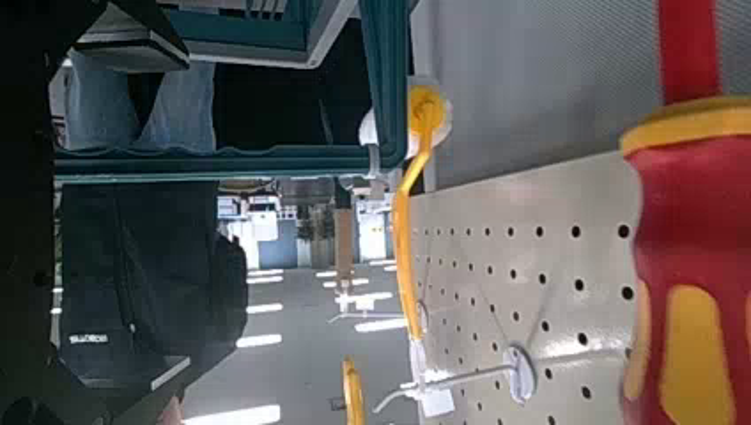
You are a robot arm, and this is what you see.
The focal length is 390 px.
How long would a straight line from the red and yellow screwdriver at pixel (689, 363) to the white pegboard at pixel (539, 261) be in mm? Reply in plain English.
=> The distance is about 169 mm.
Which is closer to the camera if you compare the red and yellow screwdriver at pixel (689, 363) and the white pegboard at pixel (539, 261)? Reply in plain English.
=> The red and yellow screwdriver.
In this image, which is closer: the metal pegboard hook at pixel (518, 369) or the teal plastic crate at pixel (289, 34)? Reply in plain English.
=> The metal pegboard hook is closest.
